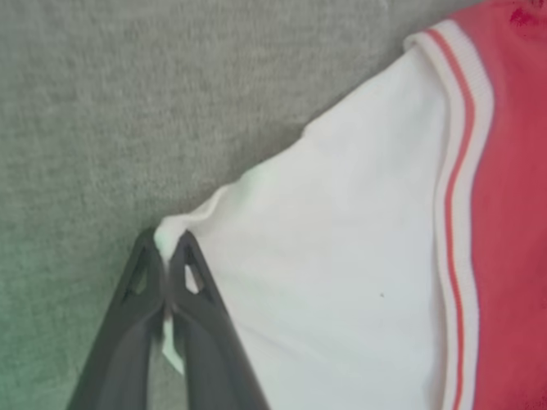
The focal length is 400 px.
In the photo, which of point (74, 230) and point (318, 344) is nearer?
point (74, 230)

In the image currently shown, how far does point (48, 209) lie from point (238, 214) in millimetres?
43

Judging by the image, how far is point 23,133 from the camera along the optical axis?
0.223 ft

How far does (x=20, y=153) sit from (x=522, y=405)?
197 mm

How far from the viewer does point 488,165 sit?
0.472ft

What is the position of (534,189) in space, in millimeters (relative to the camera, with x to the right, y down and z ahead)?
(88, -6, 161)

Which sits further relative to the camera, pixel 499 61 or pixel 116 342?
pixel 499 61

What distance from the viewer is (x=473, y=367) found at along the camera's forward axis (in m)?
0.16

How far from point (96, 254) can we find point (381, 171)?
82mm

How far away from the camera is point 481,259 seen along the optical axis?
0.15m

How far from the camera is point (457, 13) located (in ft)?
0.41

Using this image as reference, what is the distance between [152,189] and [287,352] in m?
0.06

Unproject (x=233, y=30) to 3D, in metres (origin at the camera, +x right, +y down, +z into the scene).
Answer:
(-0.009, -0.039, 0.088)

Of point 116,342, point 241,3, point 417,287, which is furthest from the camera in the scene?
point 417,287

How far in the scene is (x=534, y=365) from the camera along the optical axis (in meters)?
0.18

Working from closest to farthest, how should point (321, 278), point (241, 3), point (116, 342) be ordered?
point (116, 342) < point (241, 3) < point (321, 278)

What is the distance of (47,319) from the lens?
3.10 inches

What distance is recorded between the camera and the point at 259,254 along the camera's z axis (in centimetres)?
10.4

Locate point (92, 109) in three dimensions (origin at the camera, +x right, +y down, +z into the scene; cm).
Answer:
(-3.6, -1.9, 7.4)

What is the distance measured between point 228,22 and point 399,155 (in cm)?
6.5

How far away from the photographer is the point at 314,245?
4.53 inches

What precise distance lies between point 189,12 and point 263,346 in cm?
8.5

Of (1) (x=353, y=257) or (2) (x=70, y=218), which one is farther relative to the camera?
(1) (x=353, y=257)
